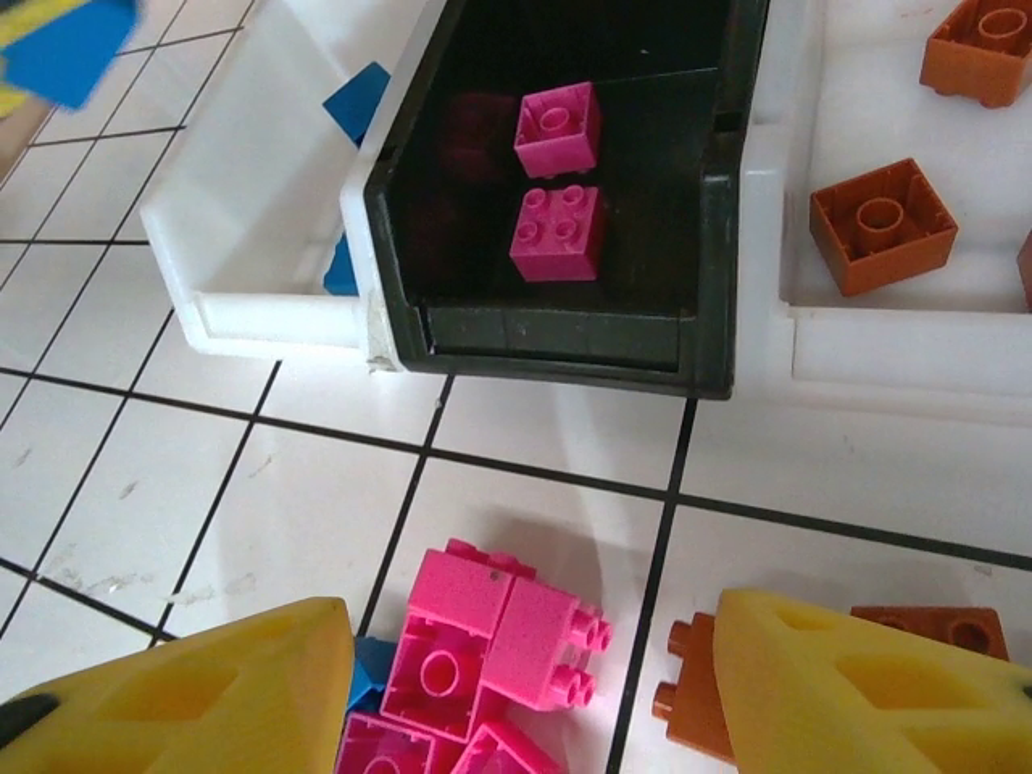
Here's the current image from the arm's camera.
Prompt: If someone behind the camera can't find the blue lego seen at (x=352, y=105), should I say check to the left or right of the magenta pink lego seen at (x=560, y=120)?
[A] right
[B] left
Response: B

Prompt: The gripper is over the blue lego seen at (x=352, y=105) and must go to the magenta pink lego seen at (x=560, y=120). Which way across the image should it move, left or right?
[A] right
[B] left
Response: A

